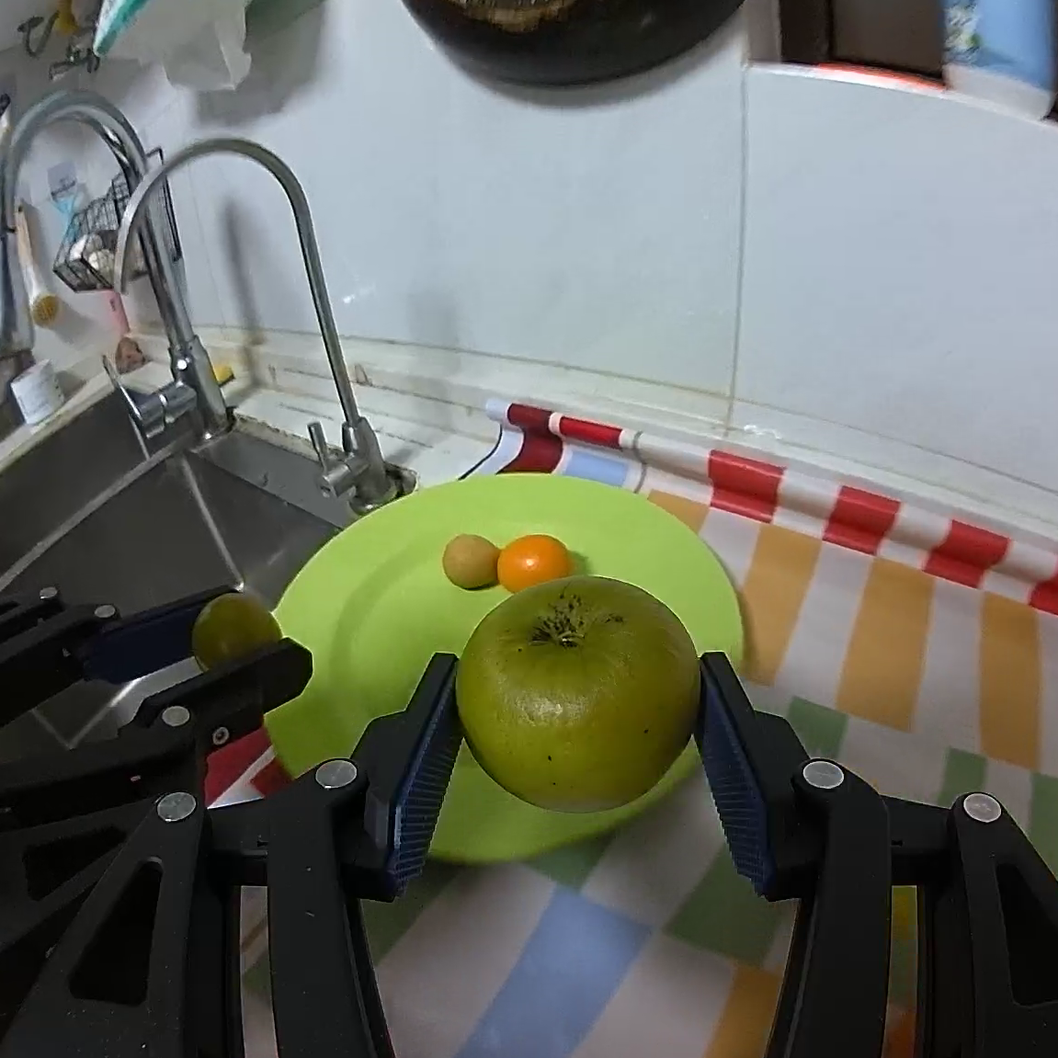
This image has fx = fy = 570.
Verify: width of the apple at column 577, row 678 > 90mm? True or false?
false

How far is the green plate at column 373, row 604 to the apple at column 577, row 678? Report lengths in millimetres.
208mm

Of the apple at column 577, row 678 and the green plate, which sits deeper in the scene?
the green plate

